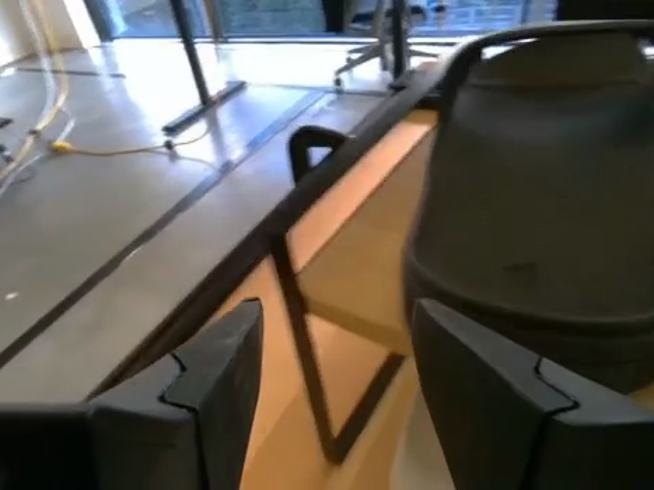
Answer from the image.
**Question:** Robot, is the black slide at <545, 249> under 4 centimeters from your finger tips? Return JSON.
**Answer:** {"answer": false}

